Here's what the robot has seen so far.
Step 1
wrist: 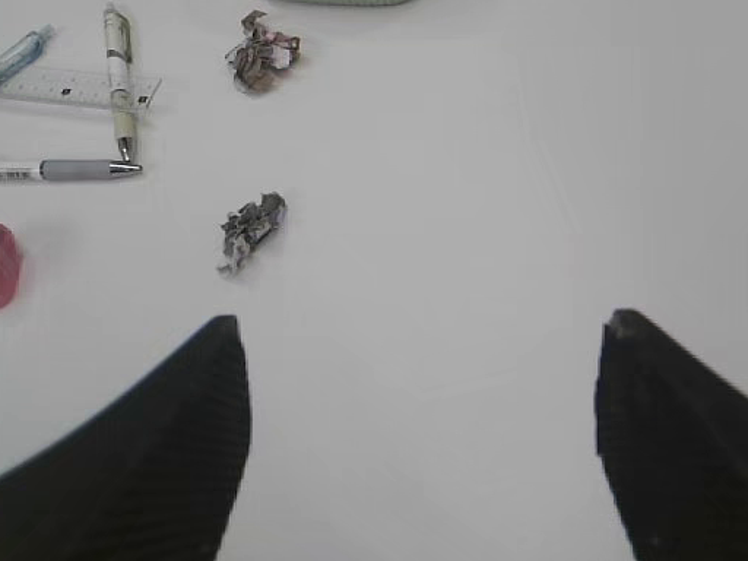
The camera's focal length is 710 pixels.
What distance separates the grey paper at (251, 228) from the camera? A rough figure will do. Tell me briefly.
About 38 cm.
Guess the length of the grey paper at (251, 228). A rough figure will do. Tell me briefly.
Estimated 5 cm.
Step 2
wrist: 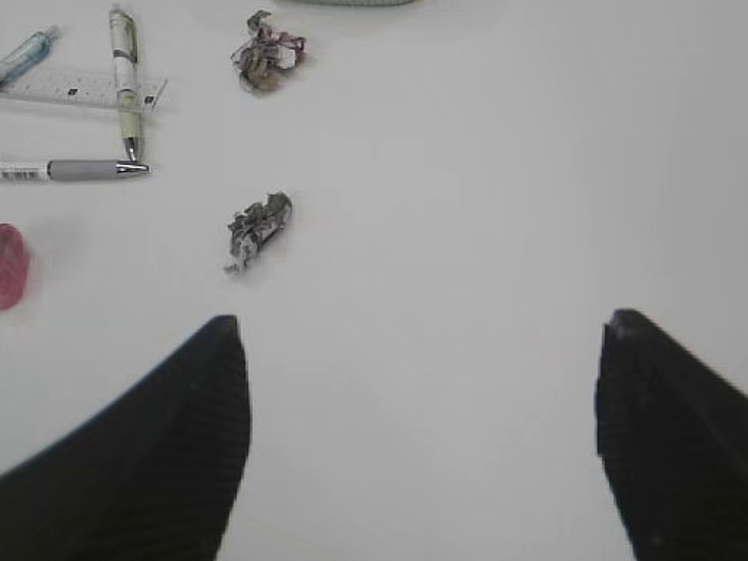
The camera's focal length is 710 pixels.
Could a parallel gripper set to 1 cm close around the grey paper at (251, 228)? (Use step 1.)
nope
